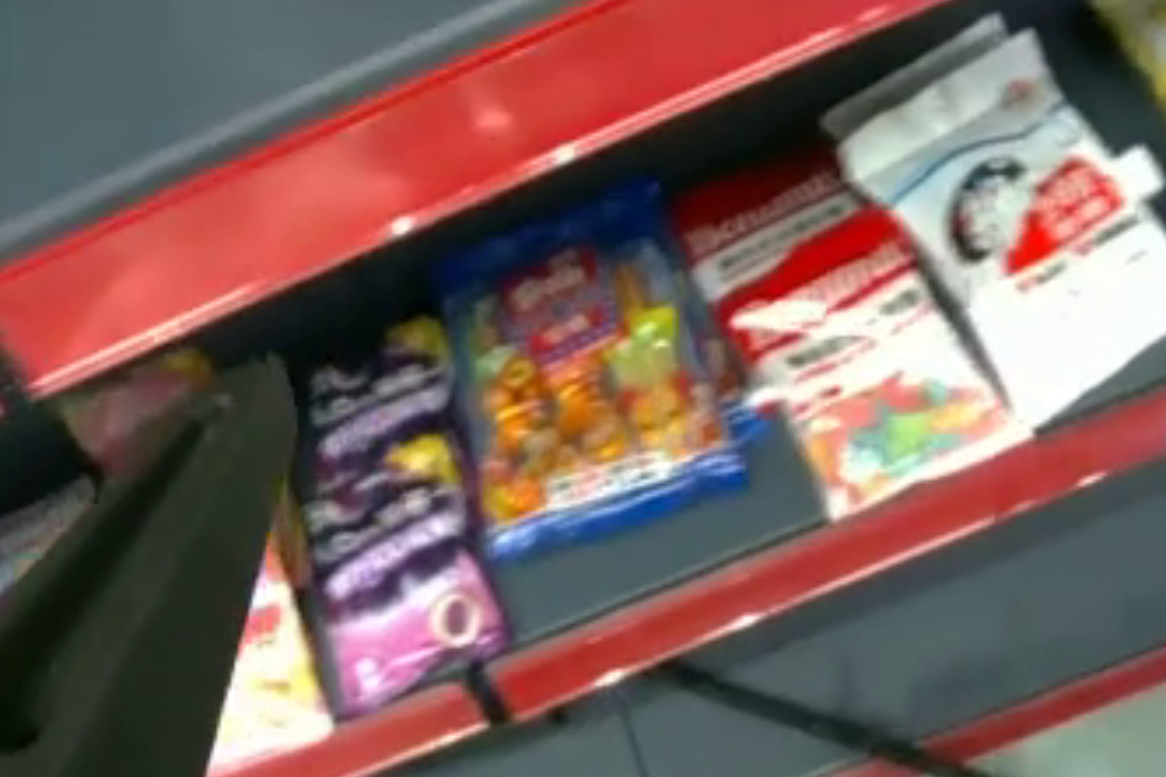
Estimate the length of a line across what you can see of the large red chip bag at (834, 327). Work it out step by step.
Real size: about 11.4 cm
Edges: (753, 375), (920, 278)
Apparent size = sqrt((920 - 753)^2 + (375 - 278)^2) = 193 px
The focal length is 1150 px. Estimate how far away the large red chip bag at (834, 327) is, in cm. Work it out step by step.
Depth = focal length * real size / apparent size = 1150 * 11.4 / 193 = 67.9 cm
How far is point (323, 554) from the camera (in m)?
0.751
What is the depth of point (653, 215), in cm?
77.7
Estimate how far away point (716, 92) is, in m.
0.341
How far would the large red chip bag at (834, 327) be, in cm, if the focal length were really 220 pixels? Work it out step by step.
Depth = focal length * real size / apparent size = 220 * 11.4 / 193 = 13.0 cm
